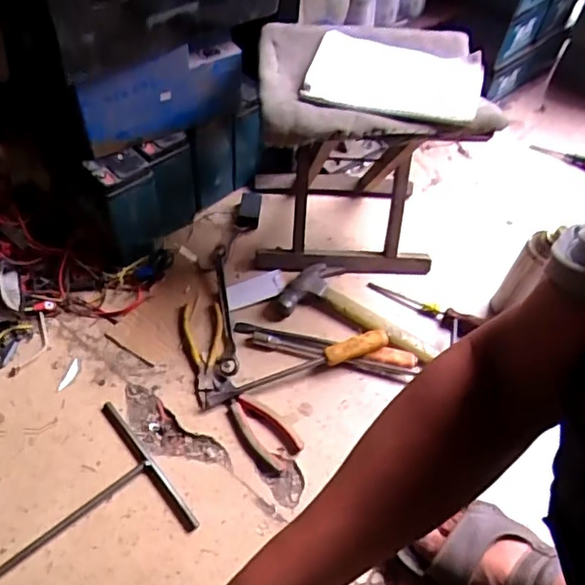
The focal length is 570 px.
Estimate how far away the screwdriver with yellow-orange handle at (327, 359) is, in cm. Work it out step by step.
Edge pixels: (203, 402), (387, 336)
True span across the line of sight ≈ 26.1 cm
Span in pixels = sqrt((387 - 203)^2 + (402 - 336)^2) = 195 px
Depth = focal length * true span / span in pixels = 570 * 26.1 / 195 = 76.3 cm
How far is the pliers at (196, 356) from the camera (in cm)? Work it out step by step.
Edge pixels: (194, 297), (204, 409)
True span across the line of sight ≈ 15.4 cm
Span in pixels = sqrt((204 - 194)^2 + (409 - 297)^2) = 112 px
Depth = focal length * true span / span in pixels = 570 * 15.4 / 112 = 78.4 cm
